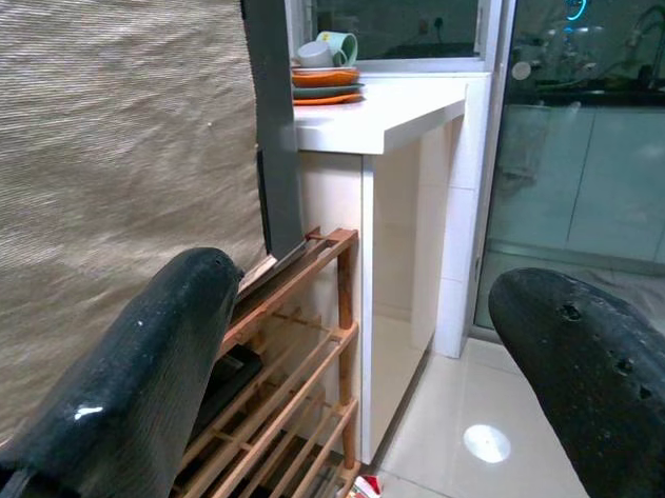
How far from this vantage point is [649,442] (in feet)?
0.197

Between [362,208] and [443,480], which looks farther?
[443,480]

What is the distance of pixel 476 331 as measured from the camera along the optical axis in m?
1.306

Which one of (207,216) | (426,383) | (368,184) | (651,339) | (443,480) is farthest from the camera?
(426,383)

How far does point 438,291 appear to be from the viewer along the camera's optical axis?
1.128 metres

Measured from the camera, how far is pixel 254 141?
427 mm

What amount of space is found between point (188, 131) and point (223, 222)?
94mm

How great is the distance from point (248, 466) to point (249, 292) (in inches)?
8.49

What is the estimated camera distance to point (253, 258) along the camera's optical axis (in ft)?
1.491

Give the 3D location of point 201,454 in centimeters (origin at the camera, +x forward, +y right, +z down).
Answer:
(51.3, -15.8, 24.8)

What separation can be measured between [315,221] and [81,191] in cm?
44.0

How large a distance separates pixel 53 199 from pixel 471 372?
3.777ft

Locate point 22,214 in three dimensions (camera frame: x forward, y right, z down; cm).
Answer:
(25.2, -18.5, -2.1)

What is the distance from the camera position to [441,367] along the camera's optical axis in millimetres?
1209

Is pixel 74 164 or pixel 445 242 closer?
pixel 74 164

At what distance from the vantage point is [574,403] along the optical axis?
0.074 metres

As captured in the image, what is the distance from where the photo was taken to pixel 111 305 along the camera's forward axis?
0.308 m
